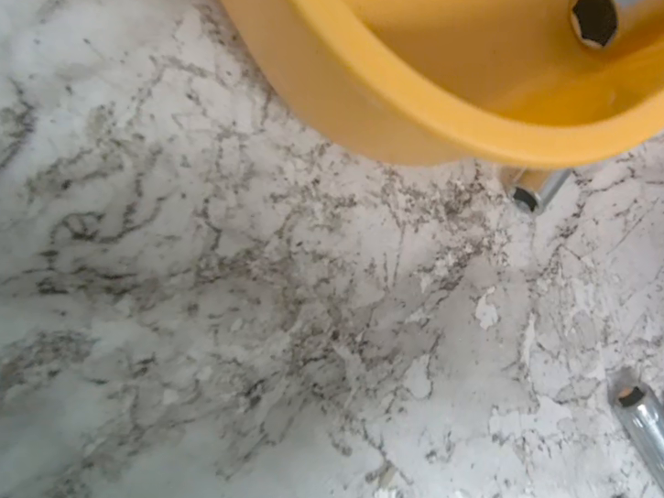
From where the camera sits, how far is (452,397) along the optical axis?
5.98 inches

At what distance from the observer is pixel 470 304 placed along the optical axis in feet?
0.507

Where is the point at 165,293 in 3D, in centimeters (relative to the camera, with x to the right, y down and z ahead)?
(-3.3, 0.8, 13.5)

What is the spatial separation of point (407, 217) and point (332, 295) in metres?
0.026

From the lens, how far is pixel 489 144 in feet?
0.284

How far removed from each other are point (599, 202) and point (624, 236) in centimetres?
1.3

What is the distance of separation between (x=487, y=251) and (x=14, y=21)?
0.113 m

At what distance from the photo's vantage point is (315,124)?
0.130 meters

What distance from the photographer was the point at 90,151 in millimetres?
133

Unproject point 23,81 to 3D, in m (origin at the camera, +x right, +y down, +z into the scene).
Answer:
(-0.057, -0.030, 0.130)

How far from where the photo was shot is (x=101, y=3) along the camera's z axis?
13.5cm

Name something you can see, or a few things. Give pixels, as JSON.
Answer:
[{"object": "box wall", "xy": [306, 43]}]

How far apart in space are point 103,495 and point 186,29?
0.298 feet

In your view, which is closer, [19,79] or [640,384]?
[19,79]

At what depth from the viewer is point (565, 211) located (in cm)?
16.4

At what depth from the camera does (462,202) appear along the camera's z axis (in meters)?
0.156

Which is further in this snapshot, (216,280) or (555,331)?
(555,331)
